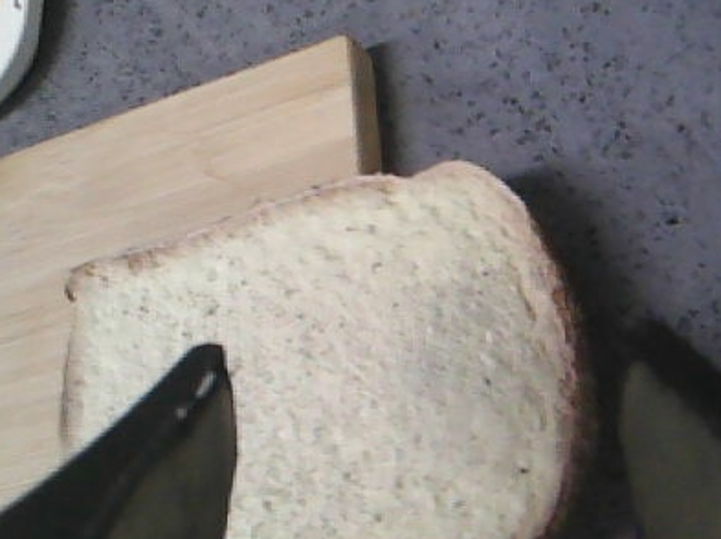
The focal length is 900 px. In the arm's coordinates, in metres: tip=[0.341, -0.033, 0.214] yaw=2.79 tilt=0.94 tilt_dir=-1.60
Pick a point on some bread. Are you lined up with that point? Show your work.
Bread: pixel (391, 312)
Going straight down, the gripper lands at: (636, 510)
Offset right in the image ≈ -0.045 m
Offset up in the image ≈ 0.043 m
Image right, in the arm's axes = (cos(yaw), sin(yaw)) = (cos(2.79), sin(2.79)) = (-0.939, 0.344)
Image up, in the arm's axes = (-sin(yaw), cos(yaw)) = (-0.344, -0.939)
Move = offset right · image right + offset up · image up = -0.045 · (-0.939, 0.344) + 0.043 · (-0.344, -0.939) = (0.027, -0.056) m
New position = tip + move = (0.341, -0.033) + (0.027, -0.056) = (0.368, -0.089) m
Distance to move = √(0.027² + (-0.056)²) = 0.062 m
Lined up (within 0.02 m)? 0.062 ≥ 0.02, so no
